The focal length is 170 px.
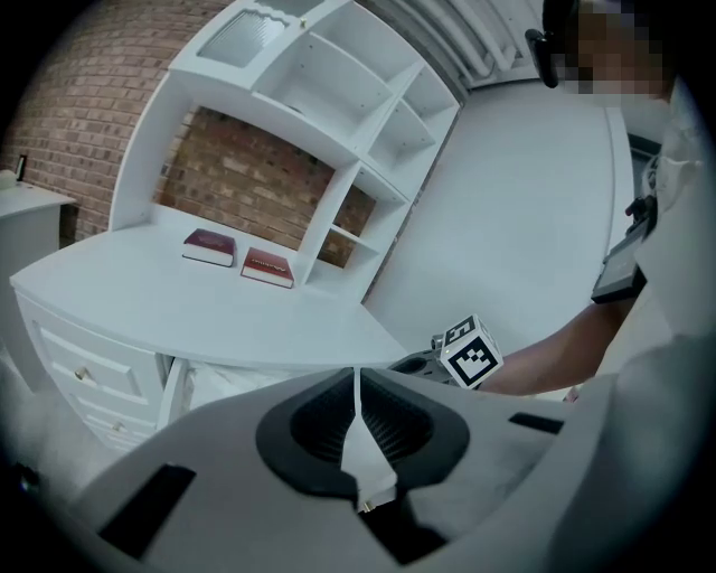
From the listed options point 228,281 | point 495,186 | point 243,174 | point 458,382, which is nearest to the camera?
point 458,382

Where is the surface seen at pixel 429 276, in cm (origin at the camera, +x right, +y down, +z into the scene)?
(40.2, -5.3, 90.5)

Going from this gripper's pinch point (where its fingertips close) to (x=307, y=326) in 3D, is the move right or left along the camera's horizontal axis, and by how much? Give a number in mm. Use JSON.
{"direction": "left", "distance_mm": 134}

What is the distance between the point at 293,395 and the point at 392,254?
1139mm

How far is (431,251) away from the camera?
3.028 feet

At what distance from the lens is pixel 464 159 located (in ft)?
2.70

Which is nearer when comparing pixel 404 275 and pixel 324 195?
pixel 324 195

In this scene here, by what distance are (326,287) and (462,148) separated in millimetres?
1264

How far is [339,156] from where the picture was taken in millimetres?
537

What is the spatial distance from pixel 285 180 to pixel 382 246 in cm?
53.8

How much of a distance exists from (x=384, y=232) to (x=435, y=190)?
0.59 meters

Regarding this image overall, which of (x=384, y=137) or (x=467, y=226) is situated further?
(x=467, y=226)

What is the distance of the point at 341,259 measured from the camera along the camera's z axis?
982 mm

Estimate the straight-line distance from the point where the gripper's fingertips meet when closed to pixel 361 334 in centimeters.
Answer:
41.4

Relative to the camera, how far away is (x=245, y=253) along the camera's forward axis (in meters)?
0.61

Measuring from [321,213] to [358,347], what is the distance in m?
0.53

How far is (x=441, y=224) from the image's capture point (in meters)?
0.90

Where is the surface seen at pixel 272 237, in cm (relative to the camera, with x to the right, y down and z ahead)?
(-41.0, -23.5, 75.2)

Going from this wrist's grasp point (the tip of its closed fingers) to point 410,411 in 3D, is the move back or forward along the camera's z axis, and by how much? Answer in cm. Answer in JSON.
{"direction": "back", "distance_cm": 4.6}

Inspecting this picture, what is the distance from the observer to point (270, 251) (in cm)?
70.3

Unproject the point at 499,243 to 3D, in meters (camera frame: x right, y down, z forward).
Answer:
(0.665, -0.201, 0.642)

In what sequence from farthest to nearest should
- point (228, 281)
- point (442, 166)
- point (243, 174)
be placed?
1. point (442, 166)
2. point (243, 174)
3. point (228, 281)

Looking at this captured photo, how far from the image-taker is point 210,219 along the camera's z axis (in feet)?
1.90

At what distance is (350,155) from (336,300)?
54.0cm

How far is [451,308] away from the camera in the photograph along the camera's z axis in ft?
2.55

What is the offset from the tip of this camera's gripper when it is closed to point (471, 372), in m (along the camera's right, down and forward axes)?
(0.138, 0.057, 0.069)

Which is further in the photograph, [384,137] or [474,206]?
[474,206]
